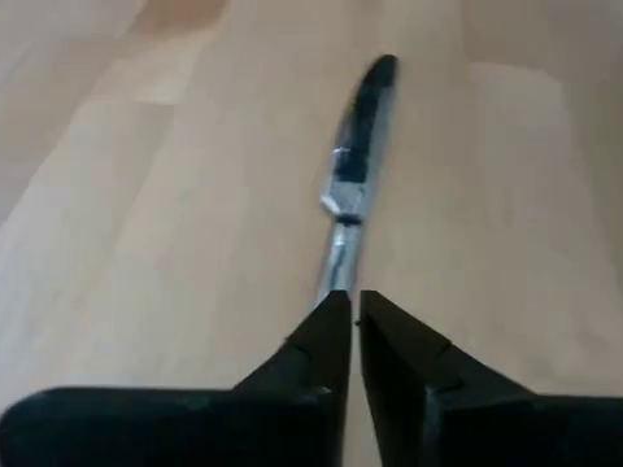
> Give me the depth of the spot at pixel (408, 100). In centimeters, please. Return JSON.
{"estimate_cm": 20.9}
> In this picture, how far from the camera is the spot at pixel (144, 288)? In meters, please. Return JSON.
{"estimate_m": 0.150}
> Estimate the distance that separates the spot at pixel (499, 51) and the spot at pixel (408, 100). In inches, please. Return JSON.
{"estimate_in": 2.8}
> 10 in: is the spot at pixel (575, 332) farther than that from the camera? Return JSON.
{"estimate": false}
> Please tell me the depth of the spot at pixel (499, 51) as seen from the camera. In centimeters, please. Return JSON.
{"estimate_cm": 23.3}
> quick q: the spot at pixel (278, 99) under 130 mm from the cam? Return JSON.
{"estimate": false}
